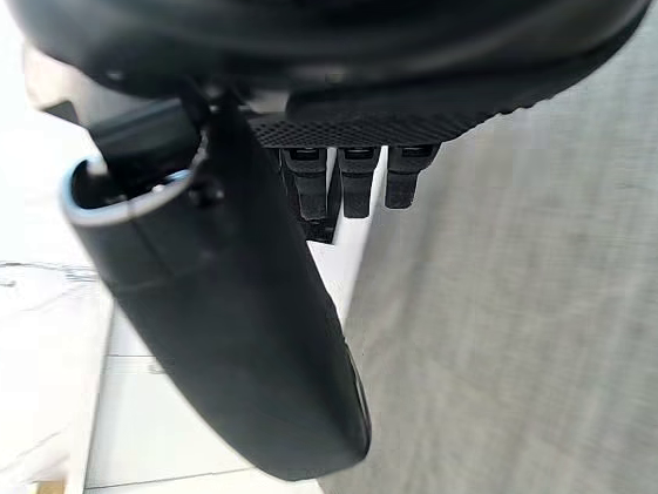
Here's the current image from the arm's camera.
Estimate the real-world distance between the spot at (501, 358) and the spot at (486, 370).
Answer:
About 45 mm
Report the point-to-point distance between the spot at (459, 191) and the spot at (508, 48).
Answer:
About 873 mm
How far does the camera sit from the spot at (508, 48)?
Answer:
About 48 mm
